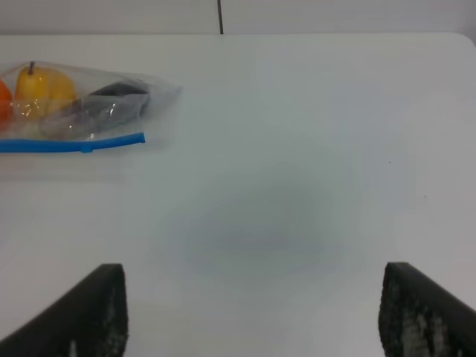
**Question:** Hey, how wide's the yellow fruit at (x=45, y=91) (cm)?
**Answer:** ~6.5 centimeters

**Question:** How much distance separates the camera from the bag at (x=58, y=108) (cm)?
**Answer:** ~52.0 centimeters

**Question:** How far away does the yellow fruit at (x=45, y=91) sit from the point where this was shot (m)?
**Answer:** ~0.519 meters

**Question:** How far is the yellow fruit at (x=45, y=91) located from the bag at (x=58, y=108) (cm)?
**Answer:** ~2.4 centimeters

